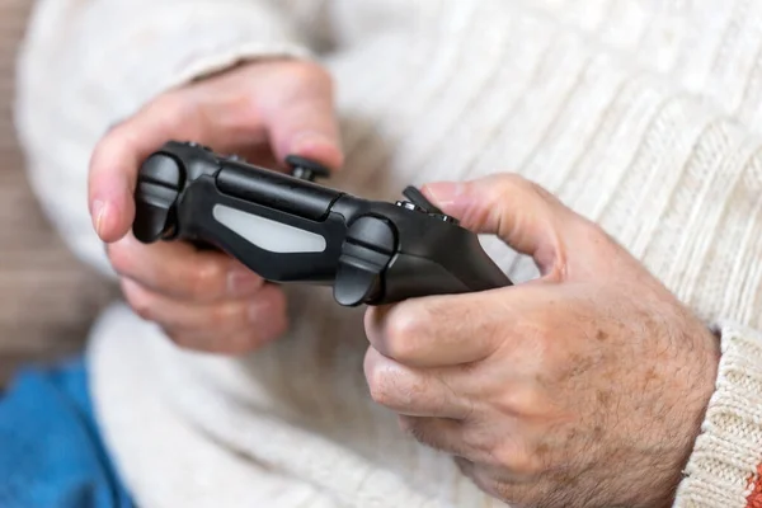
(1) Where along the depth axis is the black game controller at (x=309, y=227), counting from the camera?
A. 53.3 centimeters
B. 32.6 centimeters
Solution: A
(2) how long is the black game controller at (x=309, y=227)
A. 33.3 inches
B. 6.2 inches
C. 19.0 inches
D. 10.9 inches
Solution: B
